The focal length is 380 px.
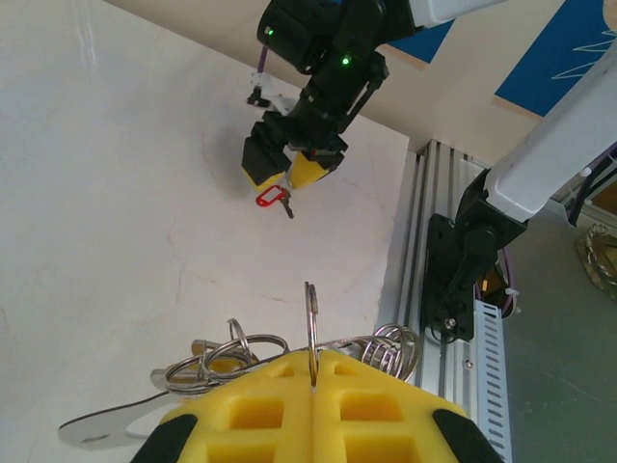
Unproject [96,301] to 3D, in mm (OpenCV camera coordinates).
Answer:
(-209, 69, 370)

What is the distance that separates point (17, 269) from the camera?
0.365m

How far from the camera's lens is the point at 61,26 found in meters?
0.611

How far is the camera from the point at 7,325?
0.335 m

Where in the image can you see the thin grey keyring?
(312, 318)

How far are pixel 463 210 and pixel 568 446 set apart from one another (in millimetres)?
293

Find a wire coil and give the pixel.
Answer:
(392, 347)

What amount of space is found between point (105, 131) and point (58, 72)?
0.139m

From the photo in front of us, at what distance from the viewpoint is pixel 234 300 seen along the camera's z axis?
0.414 m

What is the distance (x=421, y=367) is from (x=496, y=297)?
0.587ft

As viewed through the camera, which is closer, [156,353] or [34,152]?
[156,353]

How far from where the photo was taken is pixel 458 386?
432 millimetres

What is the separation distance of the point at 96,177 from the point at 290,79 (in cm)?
41.6

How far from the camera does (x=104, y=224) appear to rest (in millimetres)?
423

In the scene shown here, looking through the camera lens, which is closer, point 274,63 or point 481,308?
point 481,308

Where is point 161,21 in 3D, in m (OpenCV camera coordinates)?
(-0.285, -0.404, 0.725)

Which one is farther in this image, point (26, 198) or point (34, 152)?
point (34, 152)

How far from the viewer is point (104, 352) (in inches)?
13.57

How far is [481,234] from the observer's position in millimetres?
424
